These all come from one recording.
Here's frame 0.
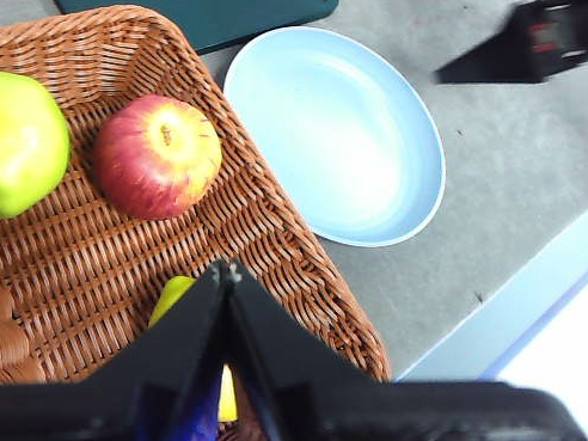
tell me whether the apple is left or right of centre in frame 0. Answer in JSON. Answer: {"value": "left"}
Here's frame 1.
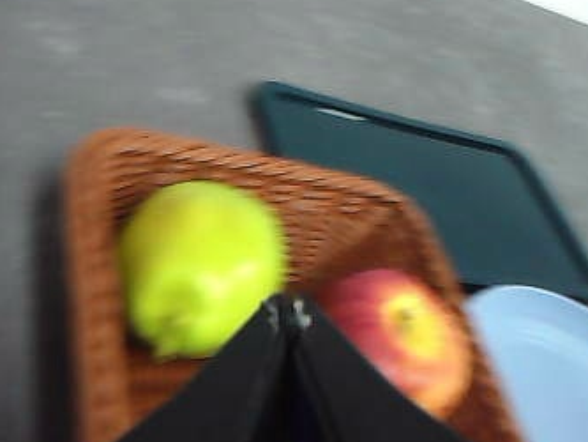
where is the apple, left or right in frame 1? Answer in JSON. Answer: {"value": "right"}
